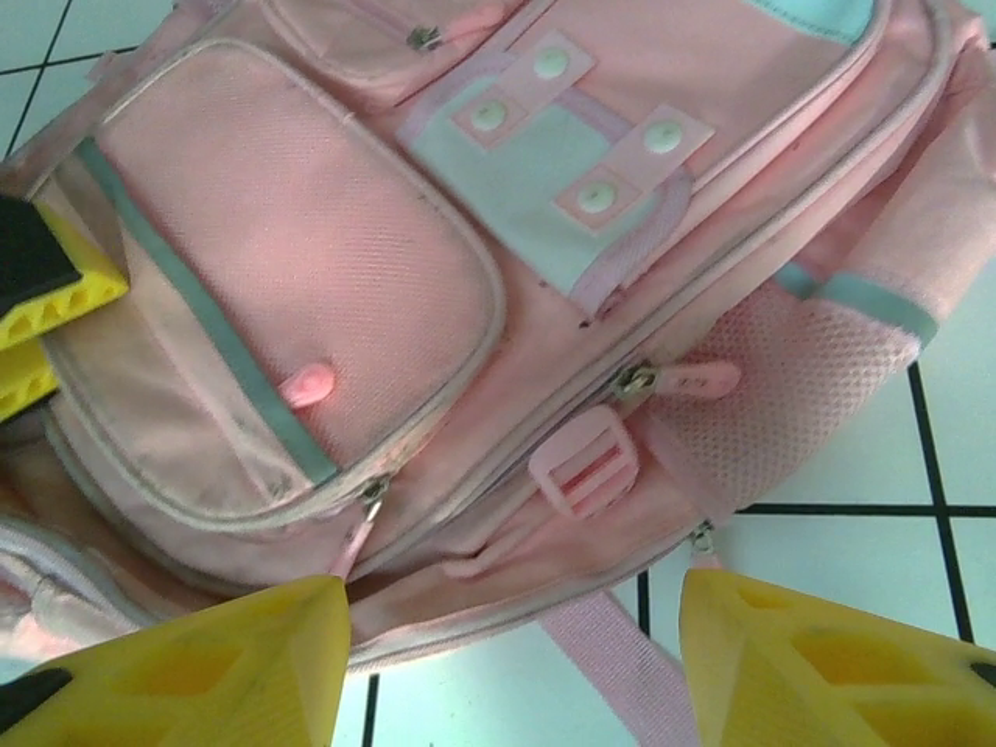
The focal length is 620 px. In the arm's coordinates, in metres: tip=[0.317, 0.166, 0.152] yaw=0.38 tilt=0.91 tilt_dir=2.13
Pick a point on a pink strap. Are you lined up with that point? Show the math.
Pink strap: pixel (615, 669)
Spot straight below the gripper: (600, 634)
Offset right in the picture: about 0.004 m
Offset up in the picture: about -0.011 m
Picture right, in the arm's axes = (cos(yaw), sin(yaw)) = (cos(0.38), sin(0.38)) = (0.929, 0.371)
Picture up, in the arm's axes = (-sin(yaw), cos(yaw)) = (-0.371, 0.929)
Move = offset right * picture right + offset up * picture up = 0.004 * (0.929, 0.371) + (-0.011) * (-0.371, 0.929) = (0.008, -0.009) m
Goal = tip + move = (0.317, 0.166) + (0.008, -0.009) = (0.325, 0.157) m
Distance to move = sqrt(0.008^2 + (-0.009)^2) = 0.012 m
Lined up (within 0.02 m)? 0.012 < 0.02, so yes
